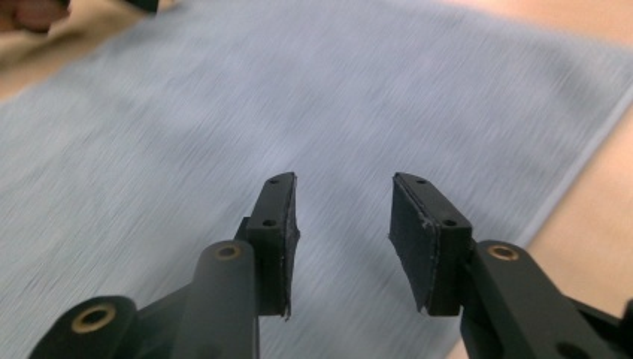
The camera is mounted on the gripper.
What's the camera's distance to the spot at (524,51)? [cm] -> It's 19.6cm away.
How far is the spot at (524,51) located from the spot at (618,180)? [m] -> approx 0.094m
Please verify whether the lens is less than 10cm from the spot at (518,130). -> no
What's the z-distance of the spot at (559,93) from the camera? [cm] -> About 17.3cm.
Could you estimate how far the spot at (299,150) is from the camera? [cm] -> Roughly 19.0cm from the viewpoint.
